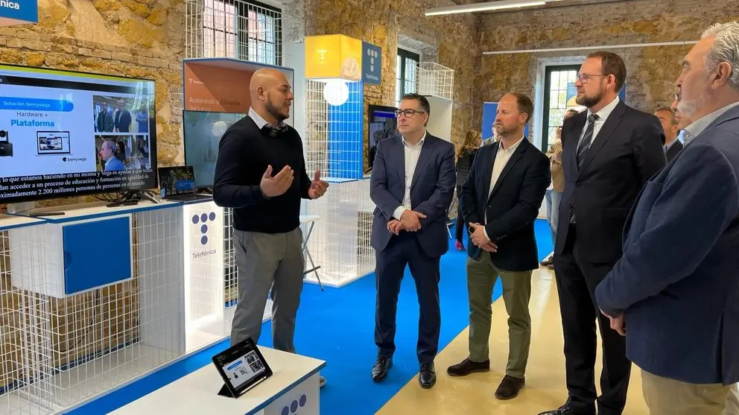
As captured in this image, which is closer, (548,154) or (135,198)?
(135,198)

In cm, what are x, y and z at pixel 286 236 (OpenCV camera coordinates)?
(-44, 16, 286)

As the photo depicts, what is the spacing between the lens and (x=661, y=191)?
1584mm

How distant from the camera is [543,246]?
7.69 meters

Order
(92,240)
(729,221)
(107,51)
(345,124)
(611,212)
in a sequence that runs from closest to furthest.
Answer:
(729,221) < (611,212) < (92,240) < (107,51) < (345,124)

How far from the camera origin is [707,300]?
1.51 metres

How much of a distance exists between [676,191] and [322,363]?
147 centimetres

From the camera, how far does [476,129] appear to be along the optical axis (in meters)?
10.6

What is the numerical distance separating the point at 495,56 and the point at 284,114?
8.40 meters

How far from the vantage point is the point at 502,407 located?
3.04 meters

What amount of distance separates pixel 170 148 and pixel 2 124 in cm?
134

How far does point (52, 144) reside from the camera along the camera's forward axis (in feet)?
9.66

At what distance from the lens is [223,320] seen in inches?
162

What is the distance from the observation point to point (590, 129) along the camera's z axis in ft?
8.65

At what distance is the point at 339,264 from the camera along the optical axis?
5.80m

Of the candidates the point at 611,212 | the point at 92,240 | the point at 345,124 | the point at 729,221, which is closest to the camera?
the point at 729,221

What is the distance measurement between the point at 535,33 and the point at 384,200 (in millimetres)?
8019

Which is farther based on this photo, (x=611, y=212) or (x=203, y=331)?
(x=203, y=331)

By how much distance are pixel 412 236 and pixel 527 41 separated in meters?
8.08

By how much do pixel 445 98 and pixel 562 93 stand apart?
3.47m

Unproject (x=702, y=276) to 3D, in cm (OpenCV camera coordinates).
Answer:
(94, 19, 151)

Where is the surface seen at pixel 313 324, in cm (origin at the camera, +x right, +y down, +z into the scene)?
(-46, 95, 434)

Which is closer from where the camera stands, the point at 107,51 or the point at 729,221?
the point at 729,221
